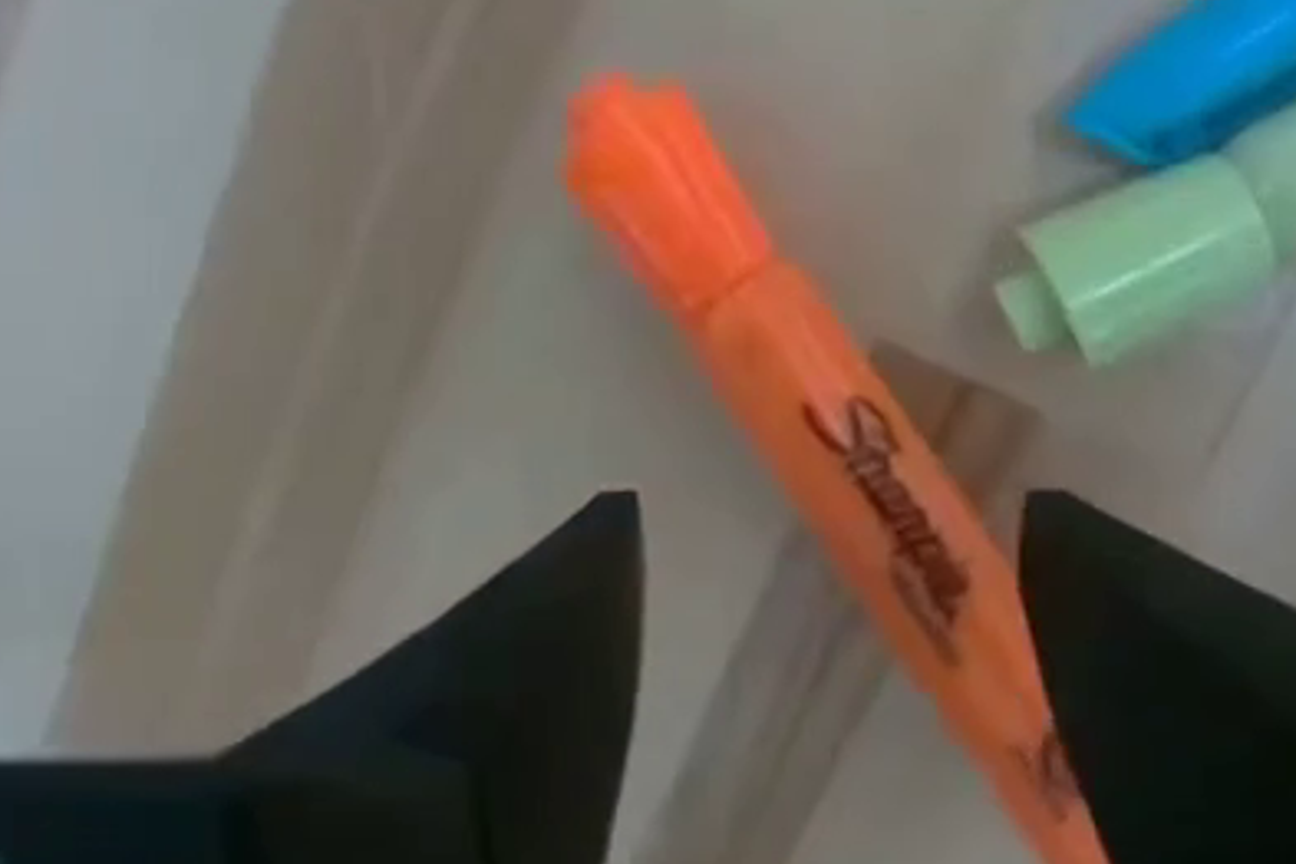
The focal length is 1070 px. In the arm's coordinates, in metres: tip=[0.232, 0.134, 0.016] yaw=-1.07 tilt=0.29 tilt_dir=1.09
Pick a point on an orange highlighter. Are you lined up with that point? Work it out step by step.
Orange highlighter: pixel (852, 463)
Spot straight below the gripper: (834, 519)
Offset right in the image ≈ 0.001 m
Offset up in the image ≈ 0.006 m
Image right, in the arm's axes = (cos(yaw), sin(yaw)) = (cos(-1.07), sin(-1.07)) = (0.480, -0.877)
Image up, in the arm's axes = (-sin(yaw), cos(yaw)) = (0.877, 0.480)
Move = offset right × image right + offset up × image up = 0.001 × (0.480, -0.877) + 0.006 × (0.877, 0.480) = (0.006, 0.002) m
Target = tip + move = (0.232, 0.134) + (0.006, 0.002) = (0.238, 0.136) m
Distance to move = √(0.006² + 0.002²) = 0.006 m
Lined up (within 0.02 m)? 0.006 < 0.02, so yes
